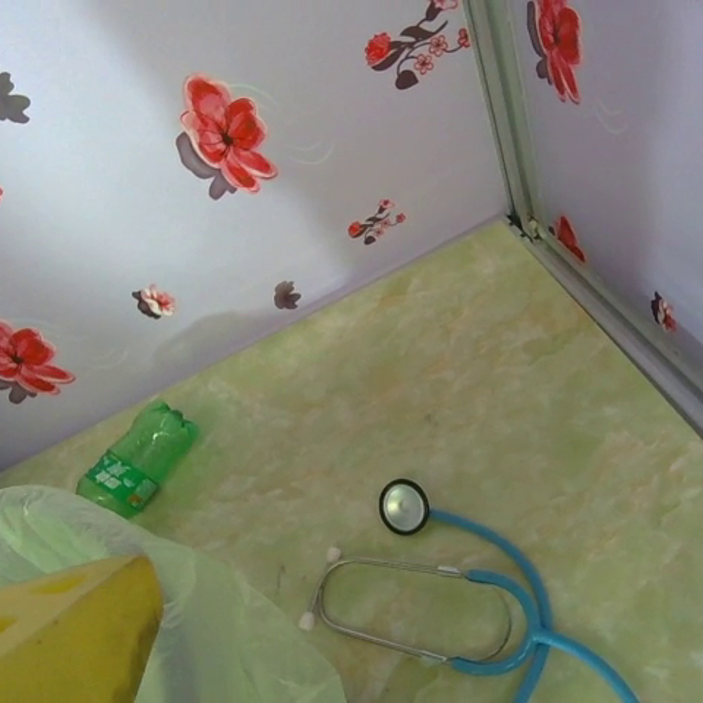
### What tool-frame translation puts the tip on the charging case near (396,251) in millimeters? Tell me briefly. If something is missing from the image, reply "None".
None

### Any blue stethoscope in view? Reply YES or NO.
YES

